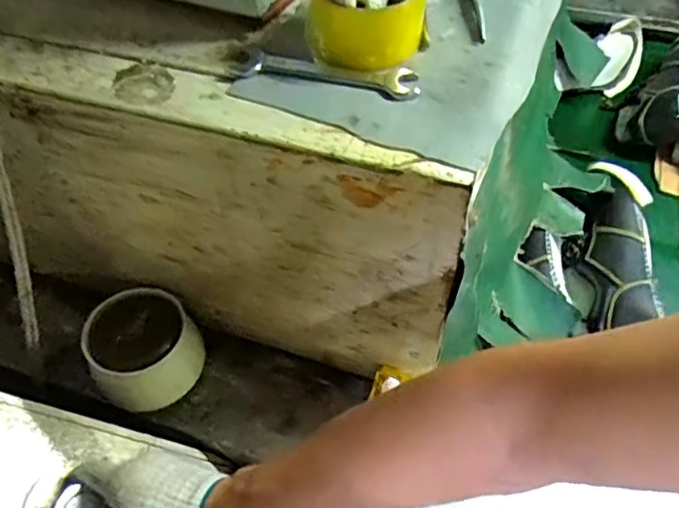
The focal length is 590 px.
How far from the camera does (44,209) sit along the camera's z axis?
0.620 m

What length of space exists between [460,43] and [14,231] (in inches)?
17.72

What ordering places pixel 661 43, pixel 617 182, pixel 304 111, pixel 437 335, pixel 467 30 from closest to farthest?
1. pixel 304 111
2. pixel 467 30
3. pixel 437 335
4. pixel 617 182
5. pixel 661 43

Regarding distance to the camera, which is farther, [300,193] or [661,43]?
[661,43]

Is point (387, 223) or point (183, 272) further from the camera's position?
point (183, 272)

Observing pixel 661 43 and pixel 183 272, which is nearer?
pixel 183 272

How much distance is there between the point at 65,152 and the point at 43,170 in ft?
0.170

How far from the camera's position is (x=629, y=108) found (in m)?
0.945

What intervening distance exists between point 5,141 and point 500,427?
1.629 feet

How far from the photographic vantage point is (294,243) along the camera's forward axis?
51.0cm

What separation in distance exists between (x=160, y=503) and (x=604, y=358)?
0.361 meters

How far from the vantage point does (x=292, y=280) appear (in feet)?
1.834

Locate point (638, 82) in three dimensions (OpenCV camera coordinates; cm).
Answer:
(50.7, -29.1, 99.3)

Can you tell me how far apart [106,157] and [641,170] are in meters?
0.796

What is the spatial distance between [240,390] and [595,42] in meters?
0.840

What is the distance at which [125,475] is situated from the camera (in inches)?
19.13

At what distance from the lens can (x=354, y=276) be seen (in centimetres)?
51.6

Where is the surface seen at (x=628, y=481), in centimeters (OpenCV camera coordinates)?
(14.3, 11.3, 28.9)

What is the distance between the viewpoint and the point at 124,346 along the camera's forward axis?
62.5 cm

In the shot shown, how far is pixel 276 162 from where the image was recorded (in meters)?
0.440

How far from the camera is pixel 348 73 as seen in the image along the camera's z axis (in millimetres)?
463

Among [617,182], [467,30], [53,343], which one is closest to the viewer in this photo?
[467,30]

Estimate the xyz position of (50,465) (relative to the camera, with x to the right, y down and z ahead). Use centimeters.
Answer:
(-27.1, 19.9, 55.0)
